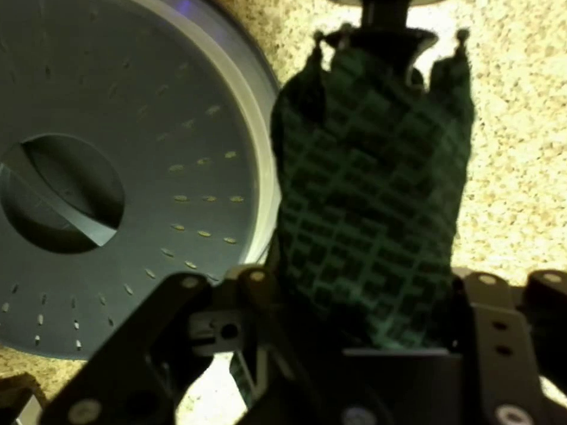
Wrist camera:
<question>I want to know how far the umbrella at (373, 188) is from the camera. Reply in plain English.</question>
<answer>I'd estimate 107 millimeters.</answer>
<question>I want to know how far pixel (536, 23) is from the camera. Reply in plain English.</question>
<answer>I'd estimate 301 millimeters.</answer>
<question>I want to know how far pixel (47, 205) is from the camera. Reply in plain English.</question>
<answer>I'd estimate 225 millimeters.</answer>
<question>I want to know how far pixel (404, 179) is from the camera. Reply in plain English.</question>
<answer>I'd estimate 106 millimeters.</answer>
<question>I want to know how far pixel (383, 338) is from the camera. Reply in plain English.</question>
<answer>I'd estimate 112 millimeters.</answer>
